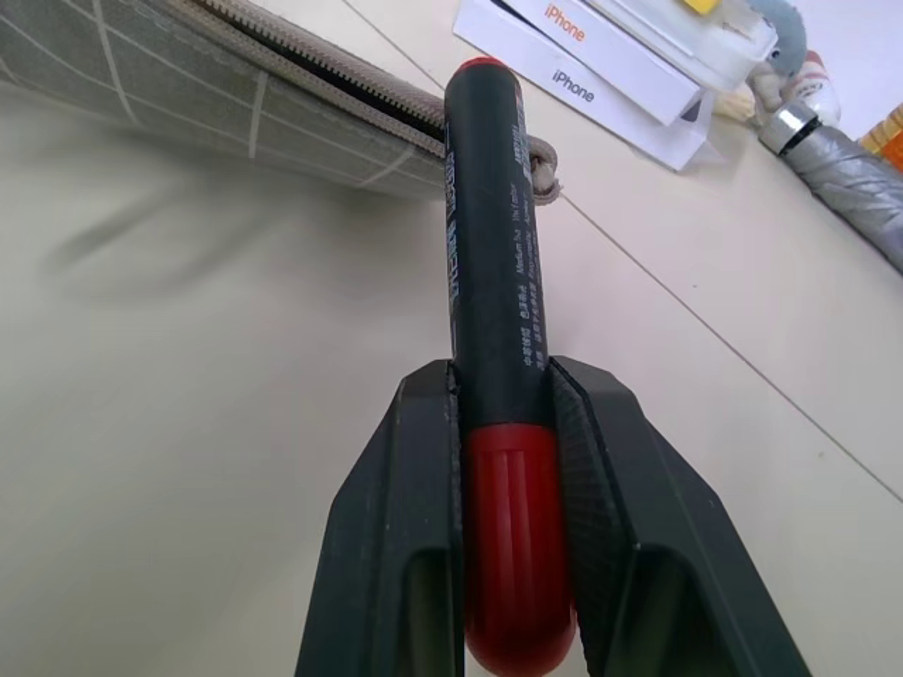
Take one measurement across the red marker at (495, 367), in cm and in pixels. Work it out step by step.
True span ≈ 1.5 cm
Edge pixels: (455, 369), (546, 365)
Span in the image = sqrt((546 - 455)^2 + (369 - 365)^2) = 91 px
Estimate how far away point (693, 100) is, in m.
0.34
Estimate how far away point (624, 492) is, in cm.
6.1
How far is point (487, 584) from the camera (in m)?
0.07
